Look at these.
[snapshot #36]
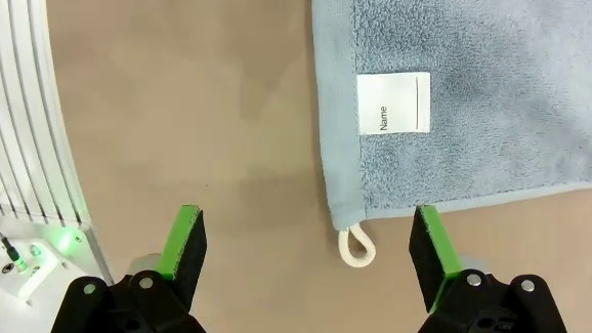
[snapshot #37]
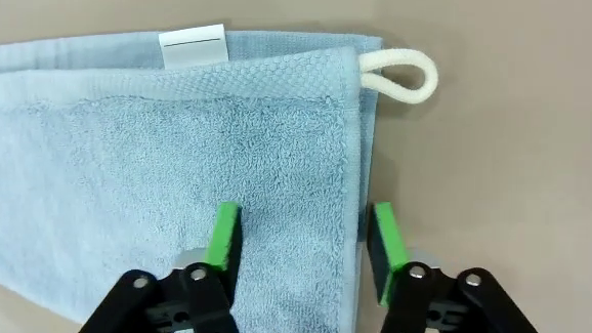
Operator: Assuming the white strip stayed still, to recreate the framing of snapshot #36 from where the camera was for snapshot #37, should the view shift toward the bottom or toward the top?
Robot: toward the top
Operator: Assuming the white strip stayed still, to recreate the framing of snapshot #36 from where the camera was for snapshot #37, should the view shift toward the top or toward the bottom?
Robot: toward the top
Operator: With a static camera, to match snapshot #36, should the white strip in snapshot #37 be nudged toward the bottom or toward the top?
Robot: toward the bottom
